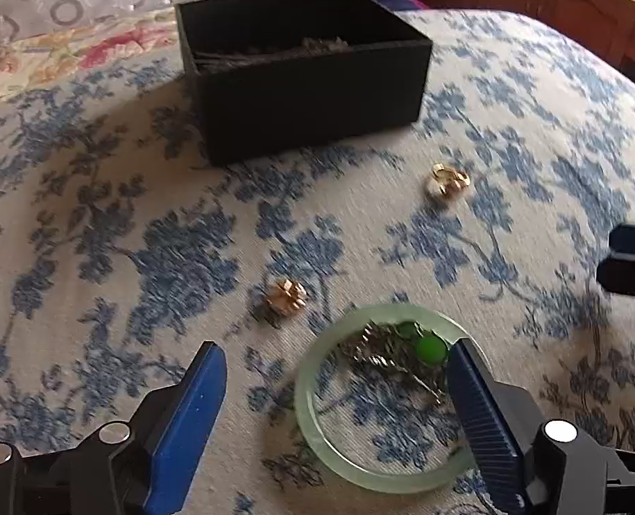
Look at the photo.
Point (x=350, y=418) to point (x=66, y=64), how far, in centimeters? About 121.9 centimeters.
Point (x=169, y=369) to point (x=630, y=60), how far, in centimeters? About 145.8 centimeters.
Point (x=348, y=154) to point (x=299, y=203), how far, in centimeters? About 4.7 centimeters.
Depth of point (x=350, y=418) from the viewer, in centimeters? About 14.0 centimeters.
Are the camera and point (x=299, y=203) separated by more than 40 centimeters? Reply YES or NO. NO.
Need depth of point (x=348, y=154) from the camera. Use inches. About 9.1 inches.
